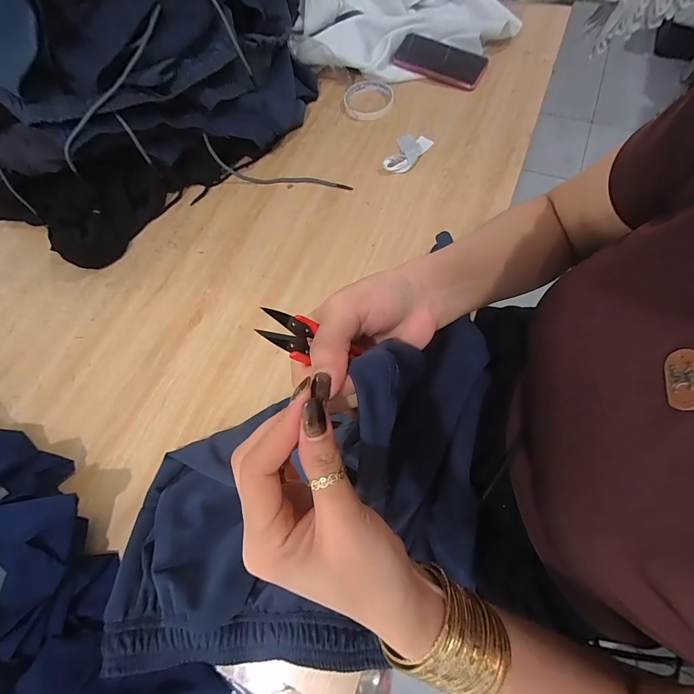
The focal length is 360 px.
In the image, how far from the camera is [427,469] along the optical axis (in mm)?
374

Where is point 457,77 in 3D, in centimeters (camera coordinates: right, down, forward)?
(19.8, -48.3, 64.2)

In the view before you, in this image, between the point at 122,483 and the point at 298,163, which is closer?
the point at 122,483

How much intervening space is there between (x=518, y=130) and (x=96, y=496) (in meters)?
0.804

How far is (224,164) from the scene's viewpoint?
58.4cm

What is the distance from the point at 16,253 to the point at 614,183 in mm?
781

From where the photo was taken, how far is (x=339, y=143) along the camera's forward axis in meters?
0.620

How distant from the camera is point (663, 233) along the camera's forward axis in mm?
197

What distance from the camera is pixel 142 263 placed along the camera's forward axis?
0.544 metres

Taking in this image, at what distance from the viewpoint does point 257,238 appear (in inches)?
21.48

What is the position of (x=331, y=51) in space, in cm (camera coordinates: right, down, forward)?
(-2.6, -51.0, 61.8)

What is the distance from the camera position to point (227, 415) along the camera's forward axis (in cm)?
44.2

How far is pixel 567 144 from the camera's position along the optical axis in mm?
1674

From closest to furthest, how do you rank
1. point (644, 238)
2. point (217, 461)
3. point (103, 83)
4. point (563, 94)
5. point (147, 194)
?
1. point (644, 238)
2. point (217, 461)
3. point (103, 83)
4. point (147, 194)
5. point (563, 94)

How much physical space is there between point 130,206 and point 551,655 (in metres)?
0.729

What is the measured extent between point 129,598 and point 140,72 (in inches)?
24.63

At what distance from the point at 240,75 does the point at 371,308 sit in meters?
0.520

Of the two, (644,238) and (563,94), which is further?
(563,94)

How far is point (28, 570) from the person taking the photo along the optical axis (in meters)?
0.340

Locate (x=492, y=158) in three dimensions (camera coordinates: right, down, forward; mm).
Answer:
(233, -301, 571)

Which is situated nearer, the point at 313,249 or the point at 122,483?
the point at 122,483

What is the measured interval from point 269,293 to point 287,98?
0.361 m

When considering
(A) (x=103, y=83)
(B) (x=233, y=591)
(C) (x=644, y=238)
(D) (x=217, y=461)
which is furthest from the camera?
(A) (x=103, y=83)
